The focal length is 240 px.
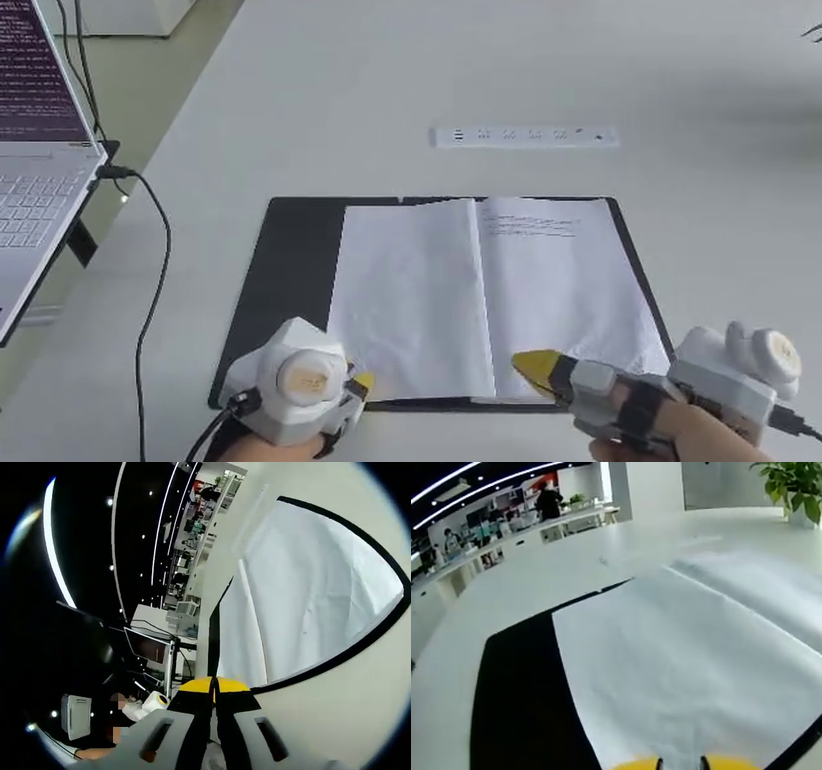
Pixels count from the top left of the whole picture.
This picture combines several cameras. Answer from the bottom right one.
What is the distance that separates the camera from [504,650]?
0.921 ft

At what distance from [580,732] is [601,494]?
7.152 m

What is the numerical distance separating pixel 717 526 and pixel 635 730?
2.262 ft

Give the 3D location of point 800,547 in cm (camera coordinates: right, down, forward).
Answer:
(39.4, -17.1, 40.7)

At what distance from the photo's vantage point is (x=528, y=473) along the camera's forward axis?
558.4cm

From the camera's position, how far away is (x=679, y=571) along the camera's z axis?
0.328 meters

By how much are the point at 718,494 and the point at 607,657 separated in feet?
11.107

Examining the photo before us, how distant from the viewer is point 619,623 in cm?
25.8

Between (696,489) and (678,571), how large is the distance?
11.462 ft

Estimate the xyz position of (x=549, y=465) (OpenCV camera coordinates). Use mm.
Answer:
(-2143, -4165, 5629)

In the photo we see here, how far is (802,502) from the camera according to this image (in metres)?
0.553

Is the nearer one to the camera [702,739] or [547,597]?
[702,739]

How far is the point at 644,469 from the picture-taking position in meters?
2.468

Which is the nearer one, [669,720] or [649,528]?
[669,720]

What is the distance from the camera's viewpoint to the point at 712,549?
17.52 inches

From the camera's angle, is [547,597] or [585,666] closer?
[585,666]

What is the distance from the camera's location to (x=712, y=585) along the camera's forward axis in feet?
0.895
